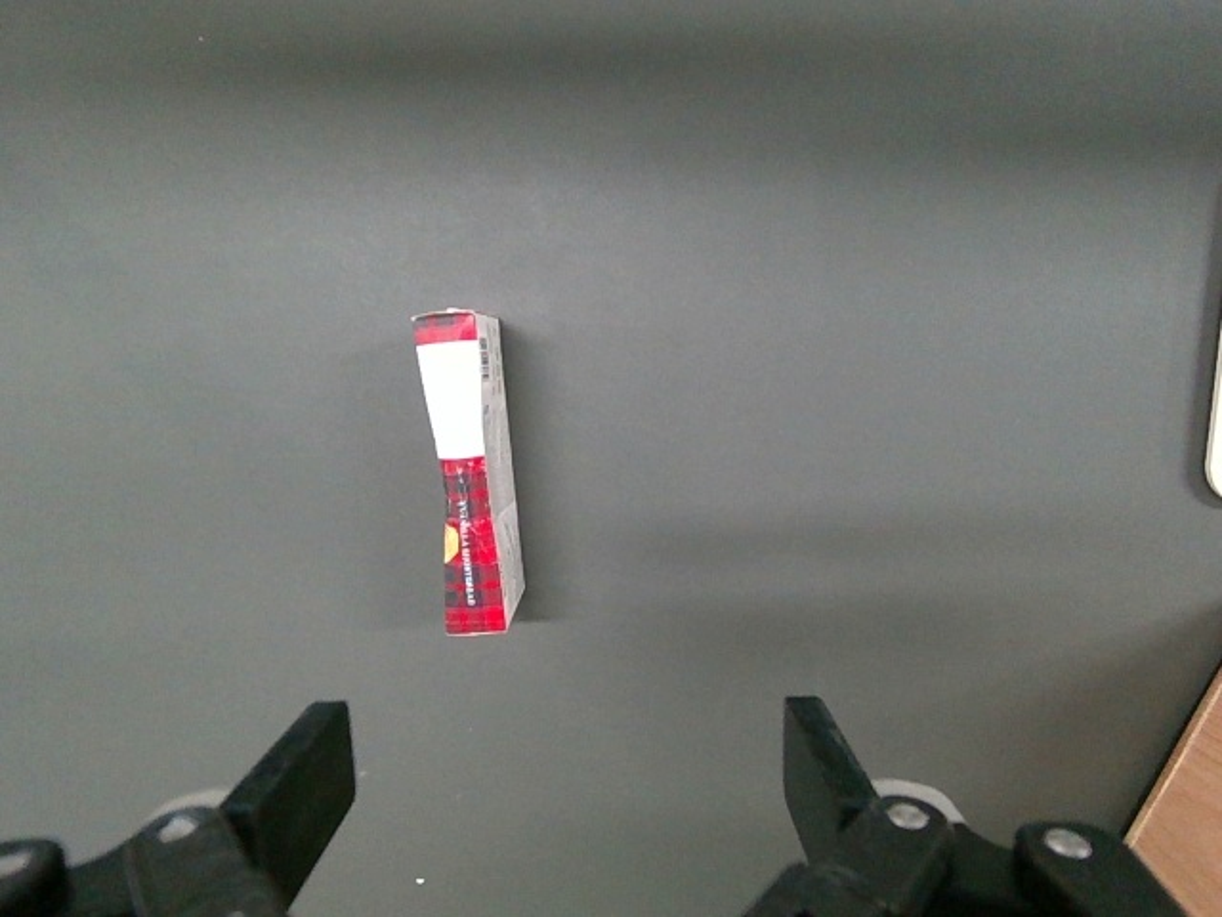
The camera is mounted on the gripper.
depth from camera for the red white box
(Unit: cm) 43.4
